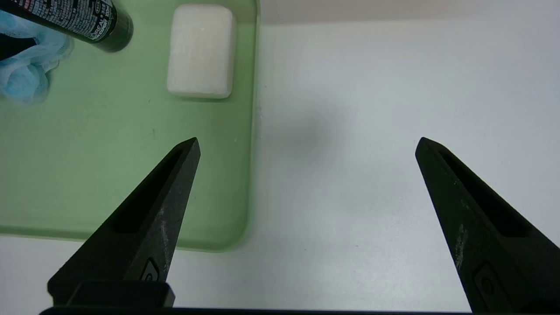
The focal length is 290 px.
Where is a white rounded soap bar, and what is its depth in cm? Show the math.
Location: (203, 29)
Edges: (170, 47), (234, 53)
Span in the image = sqrt((234 - 170)^2 + (53 - 47)^2) = 64 px
True span ≈ 5.9 cm
Depth = focal length * true span / span in the image = 290 * 5.9 / 64 = 26.7 cm
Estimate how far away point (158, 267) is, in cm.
8.5
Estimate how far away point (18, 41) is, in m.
0.28
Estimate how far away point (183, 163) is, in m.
0.11
